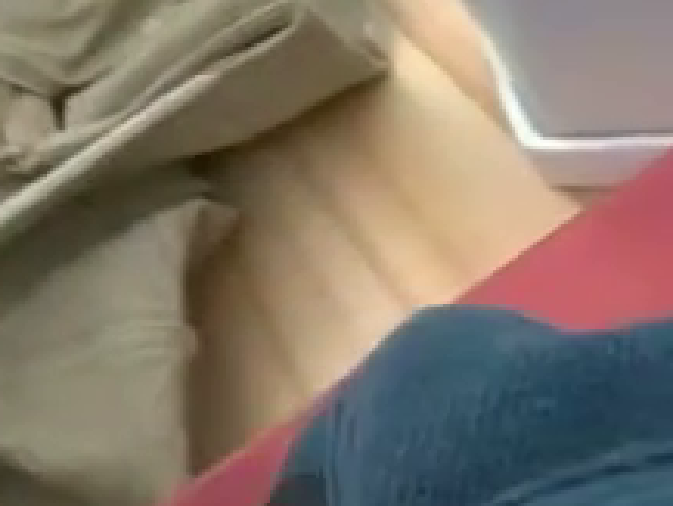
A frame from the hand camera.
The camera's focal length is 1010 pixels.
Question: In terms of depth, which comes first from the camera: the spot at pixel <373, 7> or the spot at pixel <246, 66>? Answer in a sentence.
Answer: Looking at the spot at pixel <373, 7> and the spot at pixel <246, 66>, the camera sits closer to the spot at pixel <246, 66>.

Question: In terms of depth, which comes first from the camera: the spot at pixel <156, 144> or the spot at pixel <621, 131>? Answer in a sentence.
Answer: Looking at the spot at pixel <156, 144> and the spot at pixel <621, 131>, the camera sits closer to the spot at pixel <621, 131>.

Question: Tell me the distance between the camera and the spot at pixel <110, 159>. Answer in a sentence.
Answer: The estimated depth of the spot at pixel <110, 159> from the camera is 30.0 centimetres.

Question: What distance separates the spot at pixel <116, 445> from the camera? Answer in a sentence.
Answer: The camera is separated from the spot at pixel <116, 445> by 27.6 centimetres.

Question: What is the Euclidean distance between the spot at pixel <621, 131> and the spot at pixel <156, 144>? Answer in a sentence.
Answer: distance from the spot at pixel <621, 131> to the spot at pixel <156, 144> is roughly 13.5 centimetres

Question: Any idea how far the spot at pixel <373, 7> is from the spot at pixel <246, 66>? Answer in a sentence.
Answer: As the crow flies, the spot at pixel <373, 7> to the spot at pixel <246, 66> is 9.0 centimetres.

